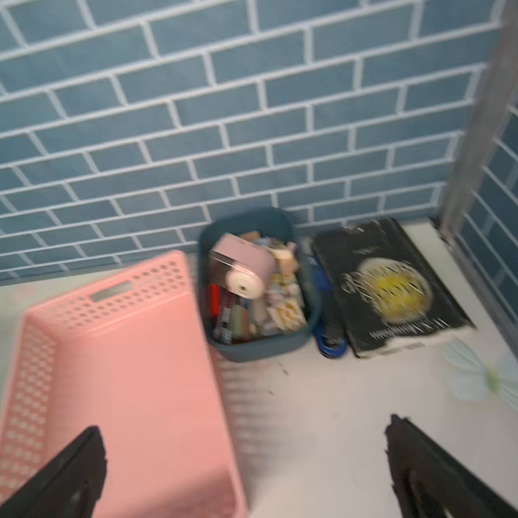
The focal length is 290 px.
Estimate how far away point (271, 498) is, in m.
0.313
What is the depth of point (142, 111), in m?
0.423
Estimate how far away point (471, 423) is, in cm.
32.5
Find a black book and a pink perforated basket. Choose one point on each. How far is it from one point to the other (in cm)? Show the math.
Black book: at (398, 306), depth ≈ 40.9 cm
Pink perforated basket: at (113, 364), depth ≈ 44.9 cm
Difference in the image plane ≈ 42.7 cm
Depth difference = 44.9 - 40.9 = 4.0 cm
Total distance = √(difference in the image plane² + depth difference²) = √(42.7² + 4.0²) = 42.9 cm
